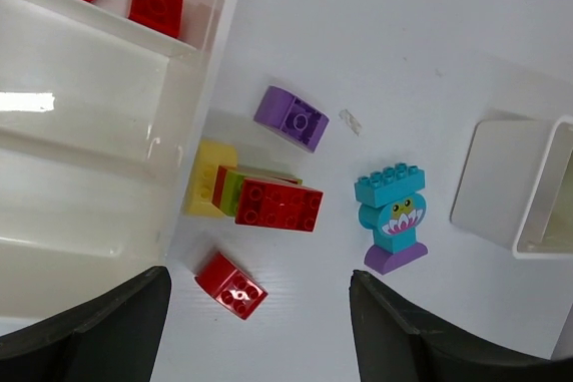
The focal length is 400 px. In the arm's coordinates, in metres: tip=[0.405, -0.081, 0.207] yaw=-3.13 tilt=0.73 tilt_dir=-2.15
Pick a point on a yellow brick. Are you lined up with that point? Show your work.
Yellow brick: at (213, 154)
Spot straight below the gripper: (157, 190)
Error right in the picture: about 0.043 m
Error up in the picture: about 0.027 m
Picture right, in the arm's axes = (cos(yaw), sin(yaw)) = (cos(-3.13), sin(-3.13)) = (-1.000, -0.012)
Picture up, in the arm's axes = (-sin(yaw), cos(yaw)) = (0.012, -1.000)
Move = error right * picture right + error up * picture up = 0.043 * (-1.000, -0.012) + 0.027 * (0.012, -1.000) = (-0.043, -0.028) m
New position = tip + move = (0.405, -0.081) + (-0.043, -0.028) = (0.362, -0.109) m
Length of the move = sqrt((-0.043)^2 + (-0.028)^2) = 0.051 m
Lined up (within 0.02 m)? 0.051 >= 0.02, so no
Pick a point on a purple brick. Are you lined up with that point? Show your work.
Purple brick: at (287, 114)
Spot straight below the gripper: (157, 190)
Error right in the picture: about 0.103 m
Error up in the picture: about 0.059 m
Picture right, in the arm's axes = (cos(yaw), sin(yaw)) = (cos(-3.13), sin(-3.13)) = (-1.000, -0.012)
Picture up, in the arm's axes = (-sin(yaw), cos(yaw)) = (0.012, -1.000)
Move = error right * picture right + error up * picture up = 0.103 * (-1.000, -0.012) + 0.059 * (0.012, -1.000) = (-0.102, -0.060) m
New position = tip + move = (0.405, -0.081) + (-0.102, -0.060) = (0.303, -0.141) m
Length of the move = sqrt((-0.102)^2 + (-0.060)^2) = 0.118 m
Lined up (within 0.02 m)? 0.118 >= 0.02, so no
